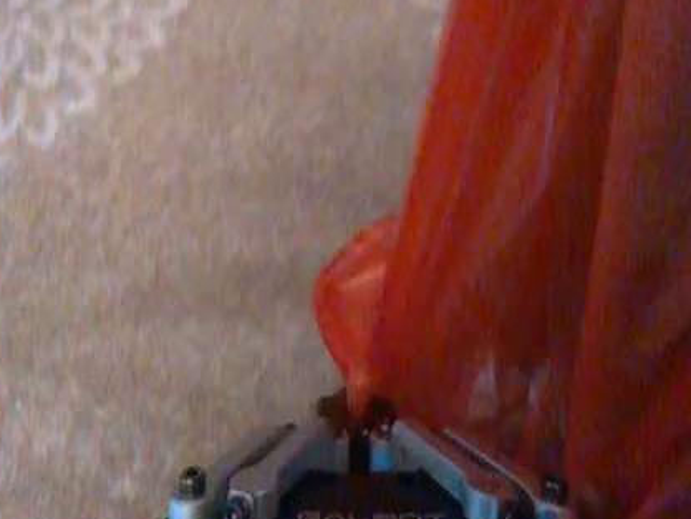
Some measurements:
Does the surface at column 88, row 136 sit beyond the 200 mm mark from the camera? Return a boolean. true
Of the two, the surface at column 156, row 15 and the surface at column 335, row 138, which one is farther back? surface at column 156, row 15
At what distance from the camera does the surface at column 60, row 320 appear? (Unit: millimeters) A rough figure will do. 300
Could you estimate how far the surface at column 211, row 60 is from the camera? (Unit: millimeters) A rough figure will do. 394
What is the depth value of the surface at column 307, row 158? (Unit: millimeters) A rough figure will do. 338
